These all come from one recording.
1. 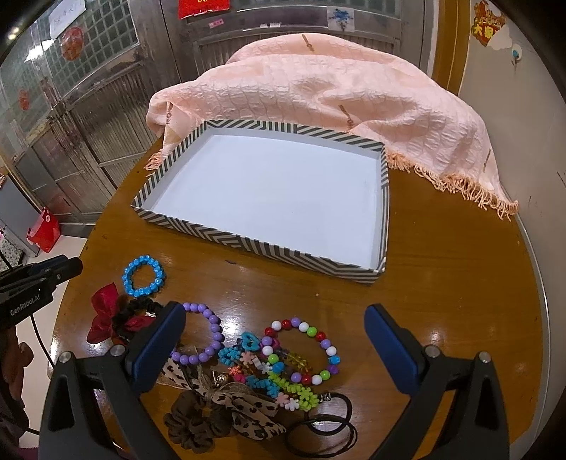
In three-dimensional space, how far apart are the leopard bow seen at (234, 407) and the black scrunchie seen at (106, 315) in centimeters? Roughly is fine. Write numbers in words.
eighteen centimetres
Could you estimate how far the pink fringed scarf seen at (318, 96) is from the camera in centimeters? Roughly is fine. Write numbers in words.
thirty-four centimetres
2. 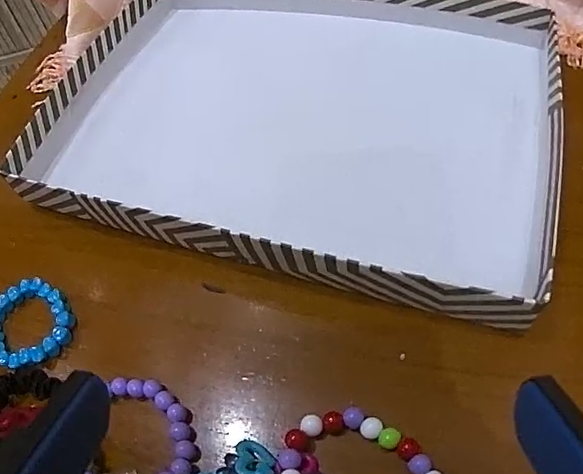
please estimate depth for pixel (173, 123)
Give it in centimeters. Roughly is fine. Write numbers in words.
thirty-two centimetres
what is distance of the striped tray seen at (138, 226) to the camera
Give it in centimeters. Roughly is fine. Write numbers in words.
twenty-six centimetres
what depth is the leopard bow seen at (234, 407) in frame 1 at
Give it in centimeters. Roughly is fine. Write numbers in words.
thirteen centimetres
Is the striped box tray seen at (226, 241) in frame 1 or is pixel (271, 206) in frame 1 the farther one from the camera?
pixel (271, 206) in frame 1
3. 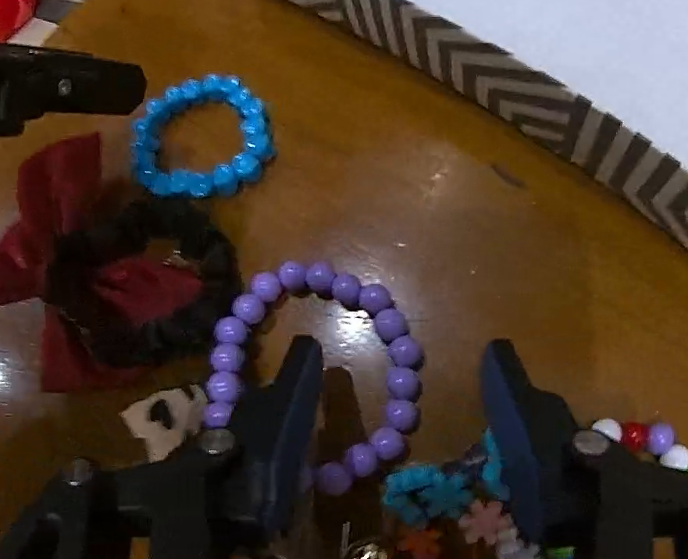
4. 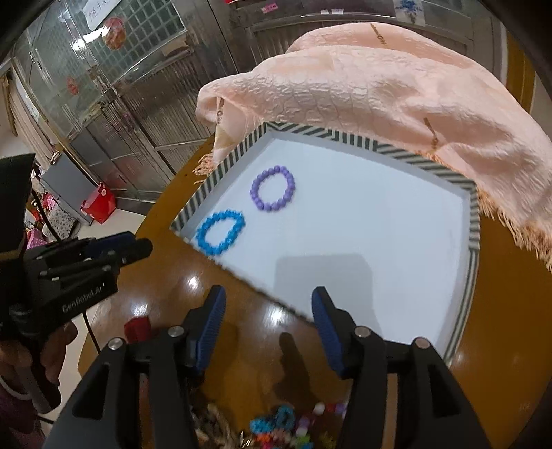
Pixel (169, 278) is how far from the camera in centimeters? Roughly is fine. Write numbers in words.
twenty-five centimetres
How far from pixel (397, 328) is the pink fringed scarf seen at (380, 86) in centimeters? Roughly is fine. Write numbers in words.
thirty centimetres
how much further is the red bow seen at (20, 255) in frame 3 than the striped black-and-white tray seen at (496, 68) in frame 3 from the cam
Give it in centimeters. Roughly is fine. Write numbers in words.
three centimetres
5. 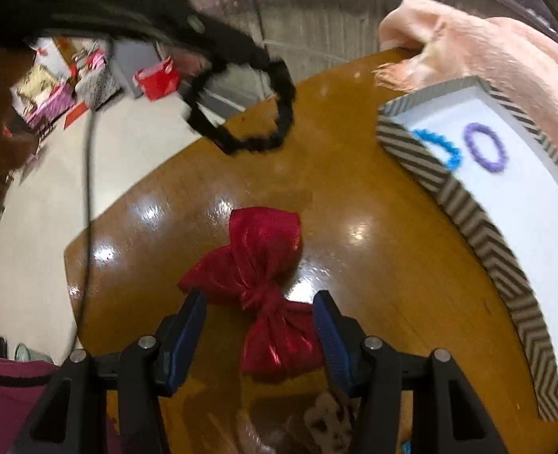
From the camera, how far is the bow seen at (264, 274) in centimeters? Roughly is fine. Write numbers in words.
fourteen centimetres
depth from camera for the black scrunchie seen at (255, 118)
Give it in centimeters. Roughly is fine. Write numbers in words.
twenty-four centimetres
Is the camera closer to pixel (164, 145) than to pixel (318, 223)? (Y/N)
N
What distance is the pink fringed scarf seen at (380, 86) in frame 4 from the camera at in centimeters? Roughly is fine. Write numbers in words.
twenty-one centimetres
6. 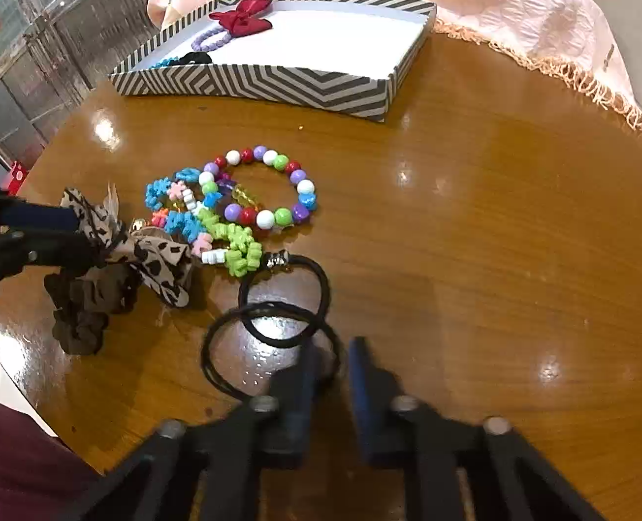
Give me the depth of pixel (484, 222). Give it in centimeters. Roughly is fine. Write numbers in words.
fifteen centimetres
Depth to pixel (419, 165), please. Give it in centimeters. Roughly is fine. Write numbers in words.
seventeen centimetres
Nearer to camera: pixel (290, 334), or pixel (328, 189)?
pixel (290, 334)
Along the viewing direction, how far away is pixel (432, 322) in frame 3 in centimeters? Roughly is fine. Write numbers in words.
fourteen centimetres
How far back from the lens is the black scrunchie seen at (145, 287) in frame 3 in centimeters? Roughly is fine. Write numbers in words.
fifteen centimetres
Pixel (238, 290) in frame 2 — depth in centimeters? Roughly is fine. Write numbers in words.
twenty-five centimetres
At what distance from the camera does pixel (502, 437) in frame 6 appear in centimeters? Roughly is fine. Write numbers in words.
six centimetres
